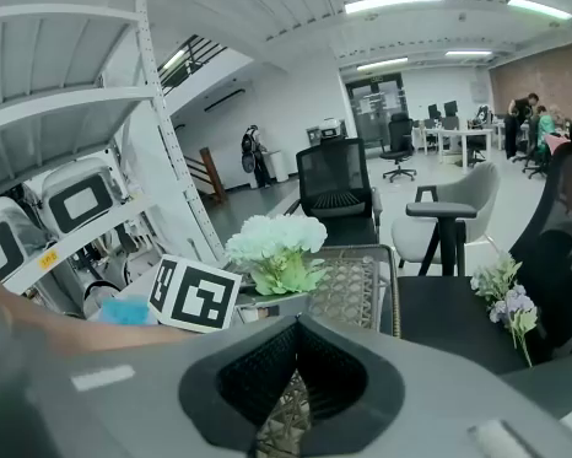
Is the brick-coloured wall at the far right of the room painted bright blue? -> No, it's brownish
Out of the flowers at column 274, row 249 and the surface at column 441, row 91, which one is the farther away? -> The surface at column 441, row 91 is deeper.
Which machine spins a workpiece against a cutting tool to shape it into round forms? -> A lathe
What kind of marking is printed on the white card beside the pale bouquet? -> A black-and-white square marker pattern
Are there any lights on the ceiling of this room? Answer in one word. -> Yes
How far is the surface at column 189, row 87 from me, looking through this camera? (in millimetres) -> Roughly 3046 millimetres.
